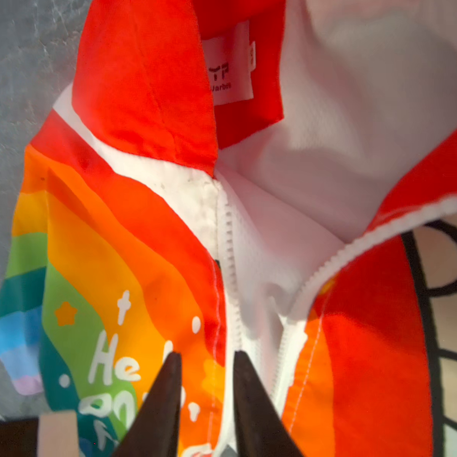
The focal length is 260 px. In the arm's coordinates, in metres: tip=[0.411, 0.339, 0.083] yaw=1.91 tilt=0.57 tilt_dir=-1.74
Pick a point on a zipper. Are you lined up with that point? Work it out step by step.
Zipper: at (228, 253)
Spot straight below the gripper: (241, 314)
Gap right in the picture ≈ -0.007 m
Gap up in the picture ≈ 0.029 m
Picture right, in the arm's axes = (cos(yaw), sin(yaw)) = (cos(1.91), sin(1.91)) = (-0.333, 0.943)
Picture up, in the arm's axes = (-sin(yaw), cos(yaw)) = (-0.943, -0.333)
Move = gap right × picture right + gap up × picture up = -0.007 × (-0.333, 0.943) + 0.029 × (-0.943, -0.333) = (-0.025, -0.016) m
Goal = tip + move = (0.411, 0.339) + (-0.025, -0.016) = (0.386, 0.323) m
Distance to move = √((-0.025)² + (-0.016)²) = 0.030 m
Lined up (within 0.02 m)? 0.030 ≥ 0.02, so no
